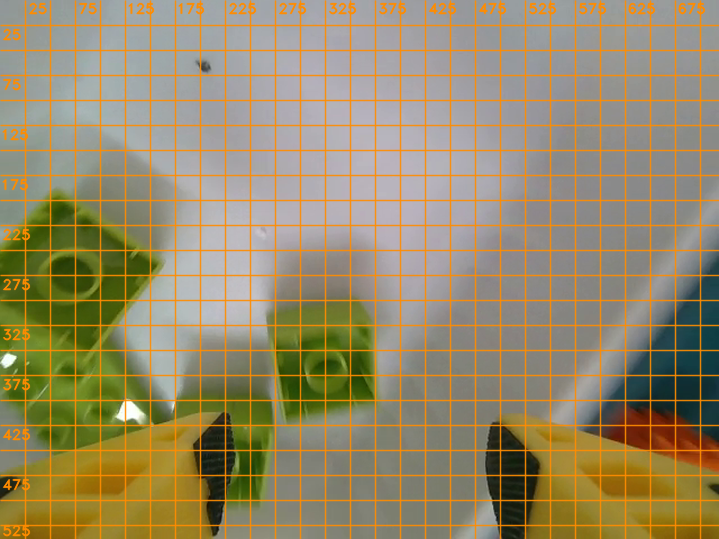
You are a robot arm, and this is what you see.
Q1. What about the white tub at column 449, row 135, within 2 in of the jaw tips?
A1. Nope

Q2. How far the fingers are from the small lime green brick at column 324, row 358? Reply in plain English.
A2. It's 1.8 in.

